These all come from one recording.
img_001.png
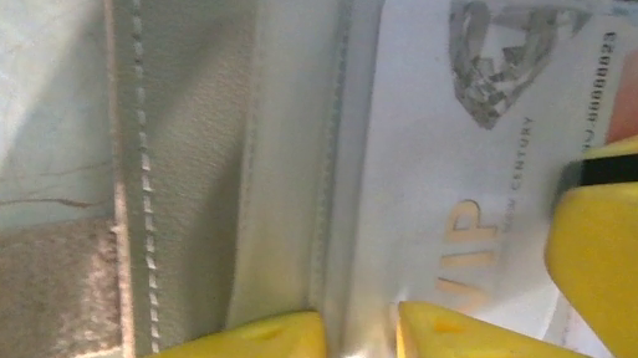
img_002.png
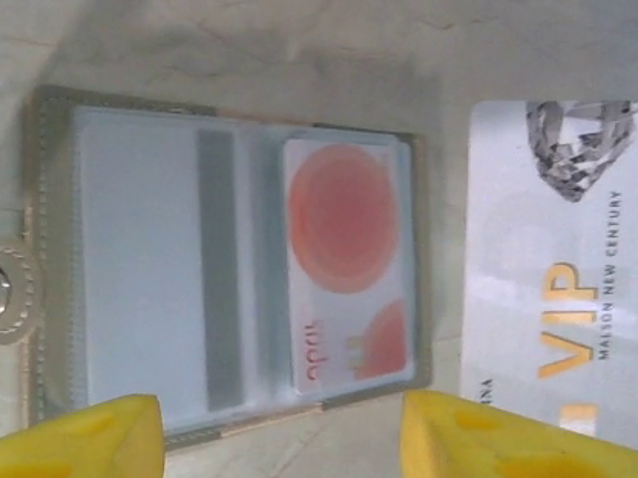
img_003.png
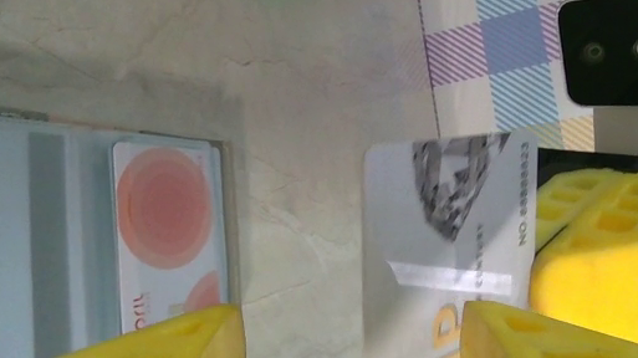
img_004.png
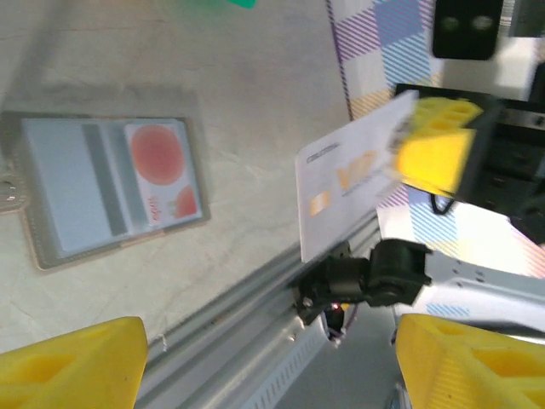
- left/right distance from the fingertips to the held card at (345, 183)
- 3.3 centimetres right
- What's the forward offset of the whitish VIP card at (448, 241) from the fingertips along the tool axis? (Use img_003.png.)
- Approx. 1.4 centimetres
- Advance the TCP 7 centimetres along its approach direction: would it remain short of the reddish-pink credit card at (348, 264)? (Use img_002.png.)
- Yes
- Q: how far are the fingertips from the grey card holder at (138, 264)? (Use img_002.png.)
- Approx. 9.0 centimetres
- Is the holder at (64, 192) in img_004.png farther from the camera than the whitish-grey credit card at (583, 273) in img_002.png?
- Yes
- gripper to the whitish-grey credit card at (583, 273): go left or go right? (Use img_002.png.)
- Right
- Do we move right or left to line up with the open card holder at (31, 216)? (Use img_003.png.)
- Left
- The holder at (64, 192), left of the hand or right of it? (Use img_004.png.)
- Left
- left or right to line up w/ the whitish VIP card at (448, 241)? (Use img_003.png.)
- Right
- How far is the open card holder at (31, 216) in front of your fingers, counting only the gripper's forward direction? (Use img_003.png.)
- Approx. 7.0 centimetres
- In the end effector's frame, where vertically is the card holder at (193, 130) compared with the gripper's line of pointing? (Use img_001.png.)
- 4.4 centimetres up
